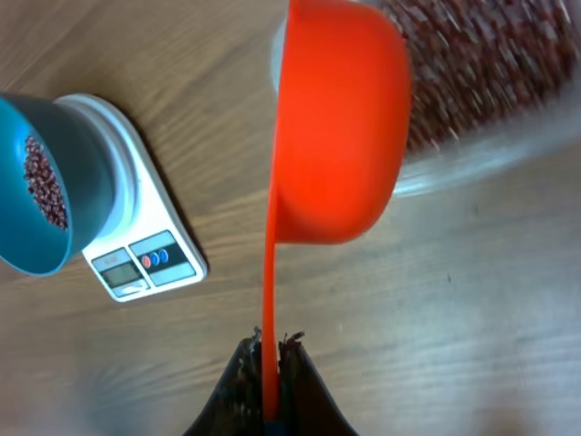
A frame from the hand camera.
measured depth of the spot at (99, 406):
60.3 centimeters
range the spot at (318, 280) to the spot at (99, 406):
47.4 centimeters
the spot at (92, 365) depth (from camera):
57.0 centimeters
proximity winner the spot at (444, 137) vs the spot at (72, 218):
the spot at (444, 137)
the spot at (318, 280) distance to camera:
35.3 centimeters
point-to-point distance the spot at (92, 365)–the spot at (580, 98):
64.0 centimeters
